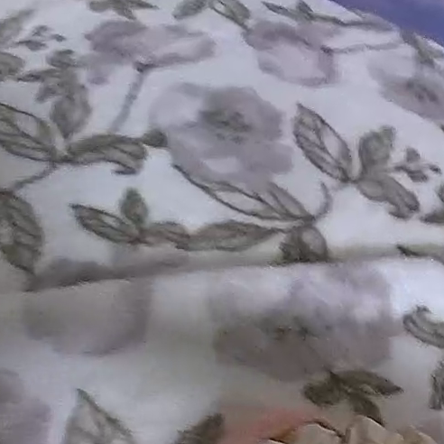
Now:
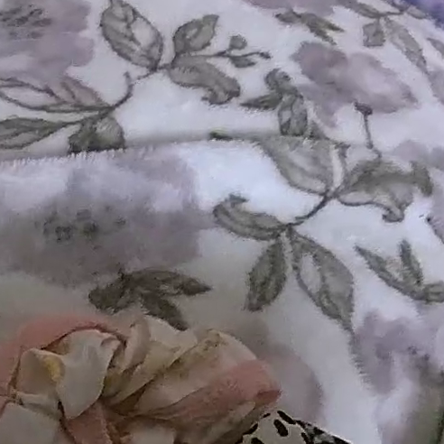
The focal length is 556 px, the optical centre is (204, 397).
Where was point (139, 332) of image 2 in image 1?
[357, 431]
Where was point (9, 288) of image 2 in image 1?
[236, 379]
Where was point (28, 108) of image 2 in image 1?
[241, 213]
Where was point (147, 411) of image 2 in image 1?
out of view
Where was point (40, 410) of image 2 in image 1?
out of view
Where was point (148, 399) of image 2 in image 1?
out of view
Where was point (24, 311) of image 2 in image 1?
[250, 401]
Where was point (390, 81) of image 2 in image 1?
out of view
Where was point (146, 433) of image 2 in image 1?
out of view
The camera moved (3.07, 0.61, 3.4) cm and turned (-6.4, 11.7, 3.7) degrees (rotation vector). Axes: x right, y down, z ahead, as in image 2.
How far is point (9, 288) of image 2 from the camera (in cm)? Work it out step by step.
Same point in image 1: (236, 379)
Lens distortion: too large to triangulate
Depth by eye ≈ 16.5 cm
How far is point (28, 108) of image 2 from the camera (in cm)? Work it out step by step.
Same point in image 1: (241, 213)
Lens distortion: too large to triangulate
Depth by eye ≈ 18.0 cm
